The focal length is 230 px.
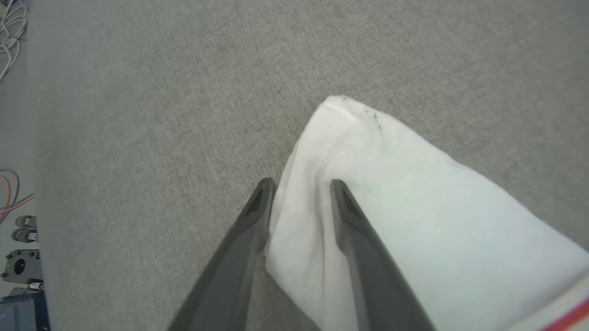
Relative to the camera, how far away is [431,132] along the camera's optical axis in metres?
0.102

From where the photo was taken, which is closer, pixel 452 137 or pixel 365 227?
pixel 365 227

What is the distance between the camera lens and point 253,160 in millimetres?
114

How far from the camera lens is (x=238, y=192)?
11.1cm

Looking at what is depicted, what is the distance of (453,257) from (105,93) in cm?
22.1

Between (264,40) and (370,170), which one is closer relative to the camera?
(370,170)

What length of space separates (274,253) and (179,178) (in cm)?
6.6

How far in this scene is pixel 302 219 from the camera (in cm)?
10.1

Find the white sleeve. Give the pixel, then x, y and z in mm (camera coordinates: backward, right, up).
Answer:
(413, 207), at (-96, 51, -19)

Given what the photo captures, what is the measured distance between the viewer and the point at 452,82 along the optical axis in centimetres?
10.7

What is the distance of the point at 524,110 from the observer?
9.9 cm

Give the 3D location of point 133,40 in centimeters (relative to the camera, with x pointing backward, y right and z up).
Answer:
(-15.8, -11.5, 8.9)

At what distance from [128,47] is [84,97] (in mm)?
47

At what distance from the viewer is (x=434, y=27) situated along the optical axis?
118mm

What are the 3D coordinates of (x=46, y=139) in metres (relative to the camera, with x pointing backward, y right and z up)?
(-0.159, -0.183, 0.019)

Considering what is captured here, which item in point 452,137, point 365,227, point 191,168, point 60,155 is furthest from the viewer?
point 60,155

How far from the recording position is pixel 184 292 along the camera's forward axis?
0.105m

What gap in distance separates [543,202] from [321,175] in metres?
0.091
